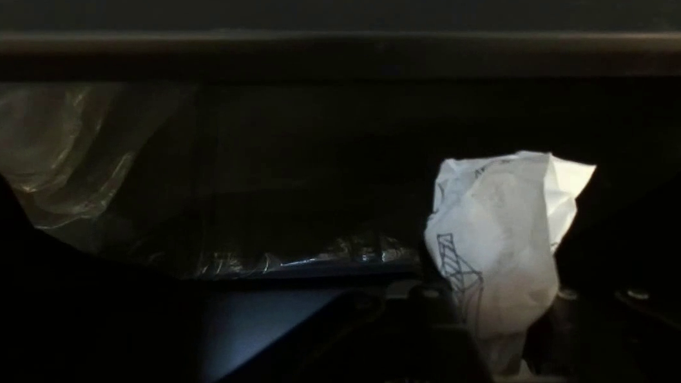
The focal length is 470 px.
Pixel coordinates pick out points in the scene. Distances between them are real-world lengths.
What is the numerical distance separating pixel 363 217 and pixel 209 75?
0.388 m

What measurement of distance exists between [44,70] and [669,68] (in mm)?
182

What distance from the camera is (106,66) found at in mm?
133

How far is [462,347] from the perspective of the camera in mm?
94

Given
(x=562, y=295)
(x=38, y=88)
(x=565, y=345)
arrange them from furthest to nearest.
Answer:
(x=38, y=88) → (x=562, y=295) → (x=565, y=345)

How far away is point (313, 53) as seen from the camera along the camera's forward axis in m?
0.131

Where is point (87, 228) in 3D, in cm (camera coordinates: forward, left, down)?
(29.8, 15.4, 2.3)

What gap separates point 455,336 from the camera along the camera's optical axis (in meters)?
0.098

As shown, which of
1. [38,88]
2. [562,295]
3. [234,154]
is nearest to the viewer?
[562,295]

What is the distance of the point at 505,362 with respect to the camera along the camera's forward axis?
4.93 inches

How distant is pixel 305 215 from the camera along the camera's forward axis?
515 millimetres

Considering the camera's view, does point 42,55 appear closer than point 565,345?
No

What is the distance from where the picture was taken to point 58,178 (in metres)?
0.255

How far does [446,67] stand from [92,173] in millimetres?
220

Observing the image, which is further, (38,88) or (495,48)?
(38,88)

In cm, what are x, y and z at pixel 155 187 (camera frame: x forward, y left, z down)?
(35.7, 13.6, -0.3)

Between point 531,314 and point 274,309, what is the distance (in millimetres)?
440

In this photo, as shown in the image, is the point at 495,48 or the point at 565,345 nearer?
the point at 565,345

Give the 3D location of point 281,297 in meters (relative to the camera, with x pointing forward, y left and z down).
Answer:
(0.528, 0.065, 0.118)

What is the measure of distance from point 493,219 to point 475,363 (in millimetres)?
53

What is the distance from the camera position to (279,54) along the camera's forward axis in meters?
0.130

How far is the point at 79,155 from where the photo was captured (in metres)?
0.258

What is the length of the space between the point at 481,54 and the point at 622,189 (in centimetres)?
24.2
